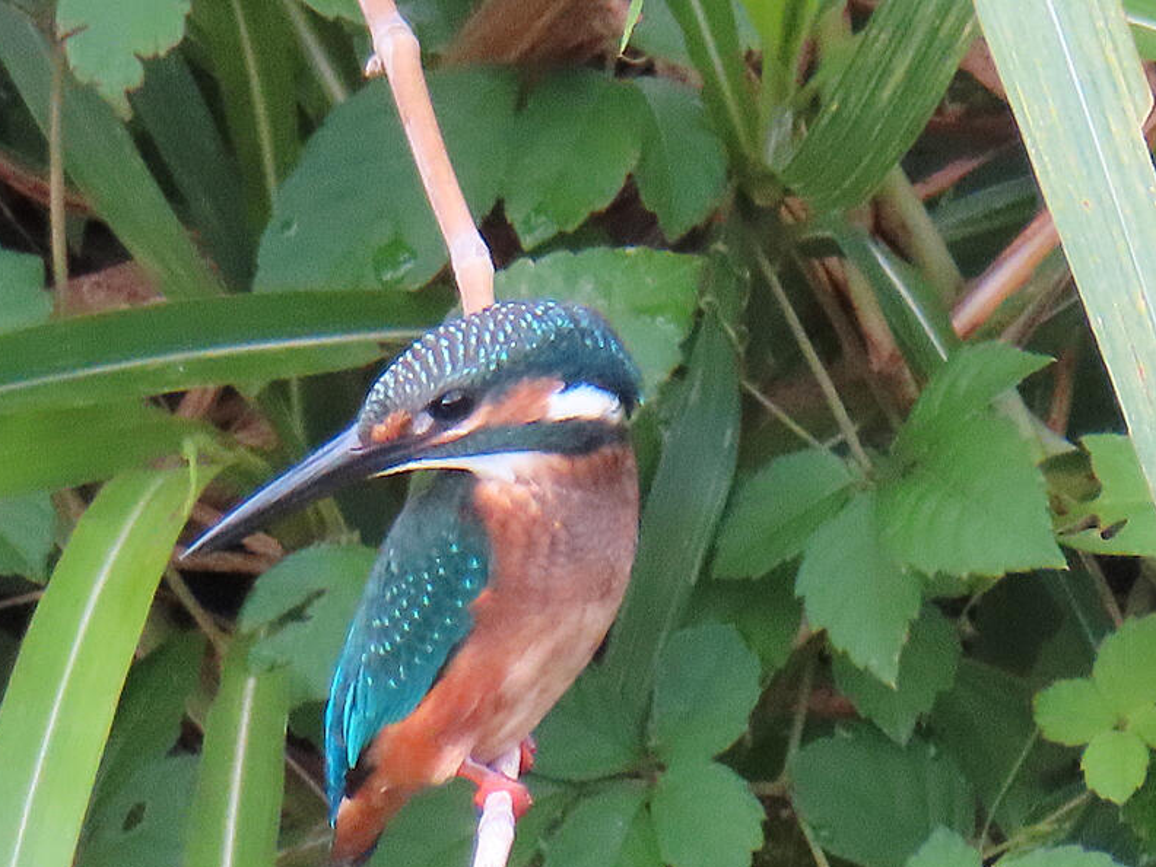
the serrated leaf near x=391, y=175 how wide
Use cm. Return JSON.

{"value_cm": 3.7}

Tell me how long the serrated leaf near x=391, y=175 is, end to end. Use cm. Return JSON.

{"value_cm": 6.4}

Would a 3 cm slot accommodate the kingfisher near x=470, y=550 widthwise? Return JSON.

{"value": false}

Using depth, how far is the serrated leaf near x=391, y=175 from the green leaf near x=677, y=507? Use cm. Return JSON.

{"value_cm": 8.5}

